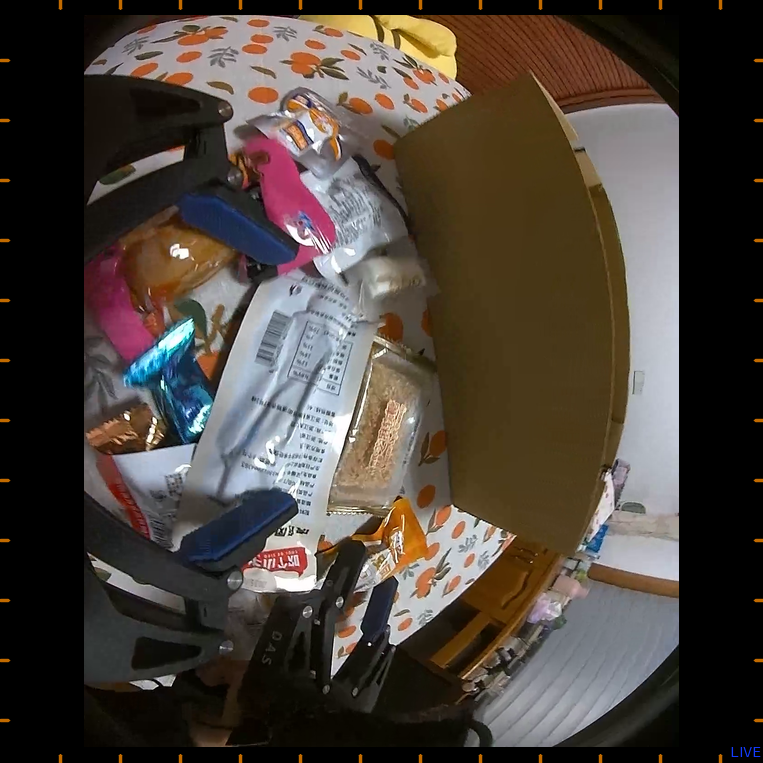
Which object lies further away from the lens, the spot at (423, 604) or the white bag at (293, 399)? The spot at (423, 604)
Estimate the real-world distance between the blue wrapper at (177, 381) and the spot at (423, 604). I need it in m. 0.310m
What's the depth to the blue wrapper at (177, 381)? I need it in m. 0.094m
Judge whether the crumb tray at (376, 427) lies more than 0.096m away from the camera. Yes
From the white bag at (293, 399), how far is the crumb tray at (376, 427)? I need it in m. 0.052m
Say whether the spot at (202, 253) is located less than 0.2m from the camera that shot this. Yes
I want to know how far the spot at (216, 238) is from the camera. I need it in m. 0.082m
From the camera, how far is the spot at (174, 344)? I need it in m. 0.089m
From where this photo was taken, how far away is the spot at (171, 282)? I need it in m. 0.076m
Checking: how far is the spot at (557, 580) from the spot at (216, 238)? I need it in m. 1.855m
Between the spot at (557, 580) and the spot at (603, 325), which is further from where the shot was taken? The spot at (557, 580)
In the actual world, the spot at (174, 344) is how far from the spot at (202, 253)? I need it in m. 0.037m
